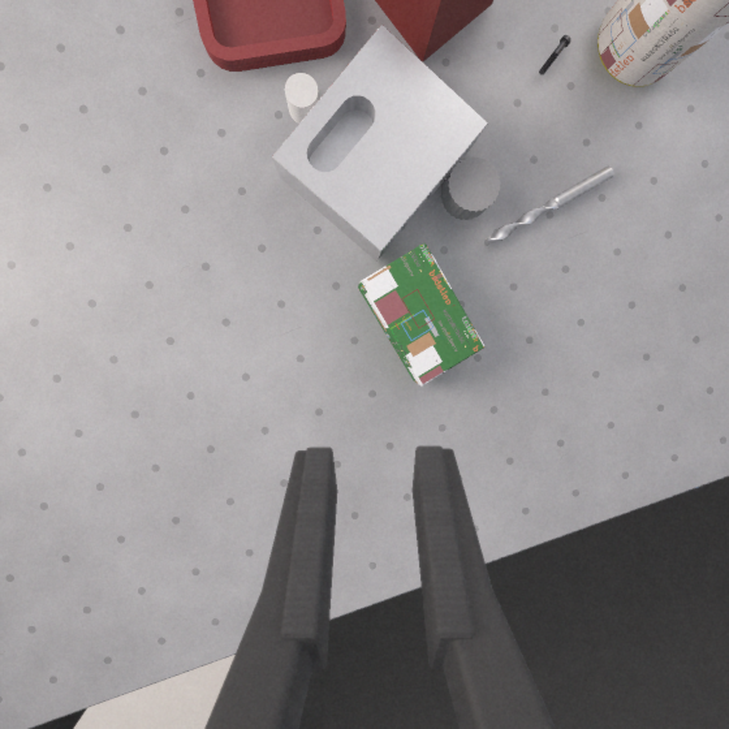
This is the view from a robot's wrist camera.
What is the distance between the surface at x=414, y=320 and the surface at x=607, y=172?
15.7 cm
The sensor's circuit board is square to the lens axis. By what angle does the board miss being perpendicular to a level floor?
85°
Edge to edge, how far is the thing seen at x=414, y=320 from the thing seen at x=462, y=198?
3.2 cm
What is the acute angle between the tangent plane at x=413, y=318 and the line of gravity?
90°
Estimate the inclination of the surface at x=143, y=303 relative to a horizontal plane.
0°
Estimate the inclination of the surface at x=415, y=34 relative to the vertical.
0°
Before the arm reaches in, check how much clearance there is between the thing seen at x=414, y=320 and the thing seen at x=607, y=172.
4.1 cm
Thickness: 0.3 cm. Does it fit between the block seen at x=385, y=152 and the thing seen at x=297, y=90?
yes
